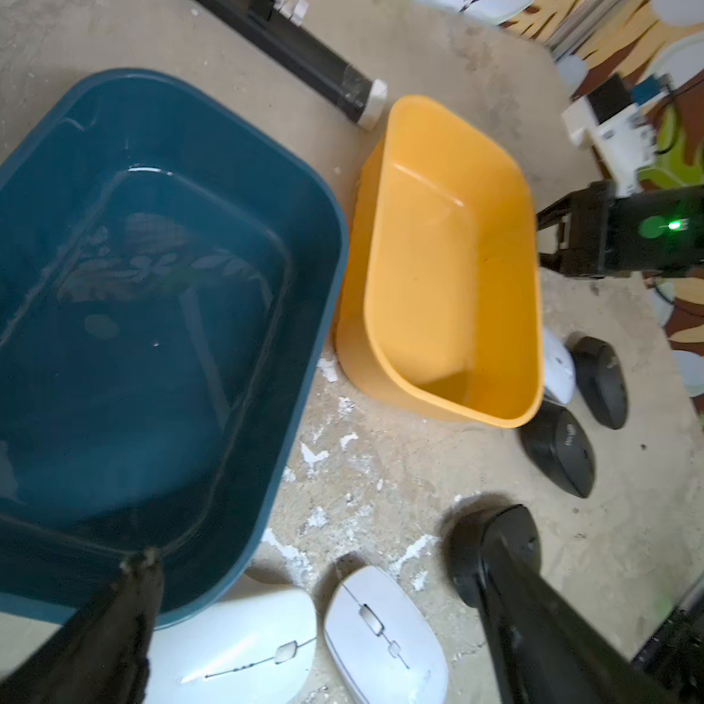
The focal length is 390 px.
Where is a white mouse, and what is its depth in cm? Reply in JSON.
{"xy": [382, 643], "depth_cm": 23.4}
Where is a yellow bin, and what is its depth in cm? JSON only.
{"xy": [437, 338], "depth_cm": 35.0}
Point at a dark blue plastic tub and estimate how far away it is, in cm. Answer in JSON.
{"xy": [54, 416], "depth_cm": 21.0}
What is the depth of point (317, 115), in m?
0.36
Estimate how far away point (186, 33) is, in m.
0.32
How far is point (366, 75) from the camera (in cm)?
40.7
